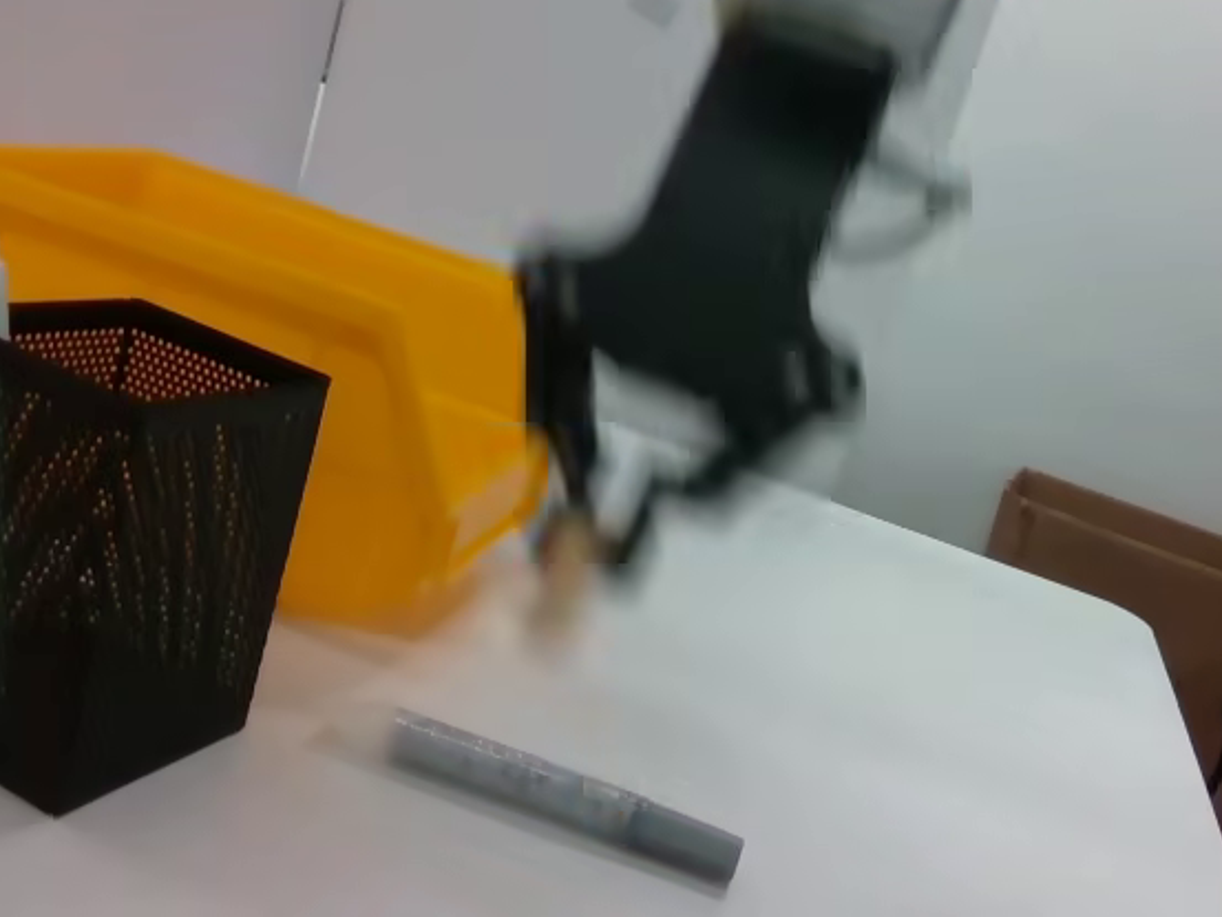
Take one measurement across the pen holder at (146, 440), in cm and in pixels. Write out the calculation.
Physical span: about 12.8 cm
Edges: (155, 308), (155, 767)
Apparent span = 767 - 308 = 459 px
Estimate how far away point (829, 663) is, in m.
0.574
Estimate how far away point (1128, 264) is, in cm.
268.7
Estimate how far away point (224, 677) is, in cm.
37.2
